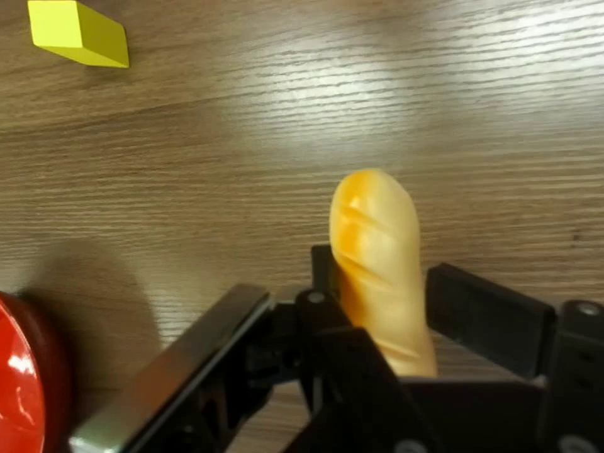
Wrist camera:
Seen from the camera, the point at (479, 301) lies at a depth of thirteen centimetres.
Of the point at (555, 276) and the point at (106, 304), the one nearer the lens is the point at (555, 276).
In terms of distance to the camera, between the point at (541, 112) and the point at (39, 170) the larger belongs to the point at (39, 170).
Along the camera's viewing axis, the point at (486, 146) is twenty-two centimetres out.
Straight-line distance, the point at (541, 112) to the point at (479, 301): thirteen centimetres.
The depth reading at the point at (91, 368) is thirty-two centimetres.
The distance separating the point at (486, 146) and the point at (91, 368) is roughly twenty-nine centimetres.
